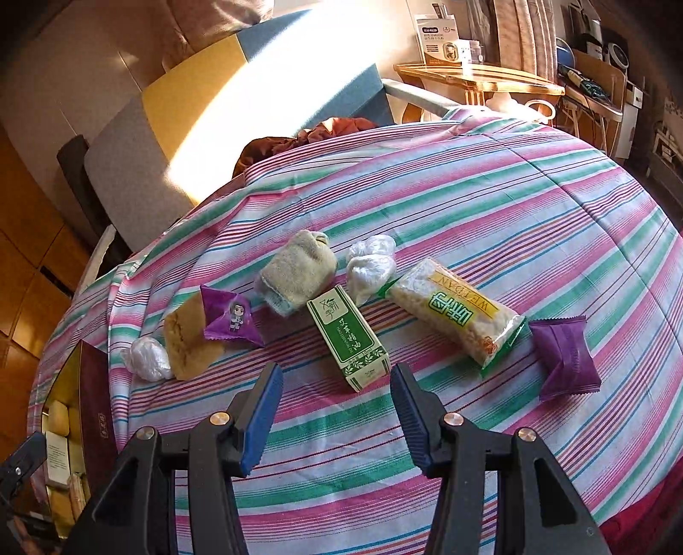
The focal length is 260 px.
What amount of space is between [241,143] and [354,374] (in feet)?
2.725

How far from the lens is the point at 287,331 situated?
0.226 meters

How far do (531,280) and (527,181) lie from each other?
0.168 metres

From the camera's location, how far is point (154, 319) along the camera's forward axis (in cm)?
27.9

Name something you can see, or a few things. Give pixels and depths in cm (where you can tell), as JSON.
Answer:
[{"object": "green box", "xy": [348, 337], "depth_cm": 17.5}, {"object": "brown sponge", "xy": [188, 340], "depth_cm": 21.0}, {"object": "rolled sock", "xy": [297, 271], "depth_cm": 20.9}, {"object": "wooden side table", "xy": [478, 77]}, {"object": "rice-cracker pack", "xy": [457, 314], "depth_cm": 16.5}]

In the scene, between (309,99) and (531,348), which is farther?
(309,99)

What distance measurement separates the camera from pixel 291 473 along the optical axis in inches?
6.14

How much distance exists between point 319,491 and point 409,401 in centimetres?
11.6

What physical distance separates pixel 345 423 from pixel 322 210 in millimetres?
236

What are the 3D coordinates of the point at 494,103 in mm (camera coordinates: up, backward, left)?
(678, -597, -552)

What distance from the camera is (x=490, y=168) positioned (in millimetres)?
276

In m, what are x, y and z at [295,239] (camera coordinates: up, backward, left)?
(0.052, -0.227, 0.036)

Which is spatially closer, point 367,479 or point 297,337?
point 367,479

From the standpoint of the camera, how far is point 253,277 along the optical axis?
27.3 centimetres

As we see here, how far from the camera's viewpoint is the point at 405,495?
0.129 meters

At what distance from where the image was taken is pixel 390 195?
28.7cm

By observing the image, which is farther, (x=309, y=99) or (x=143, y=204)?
(x=143, y=204)

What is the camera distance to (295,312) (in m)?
0.217
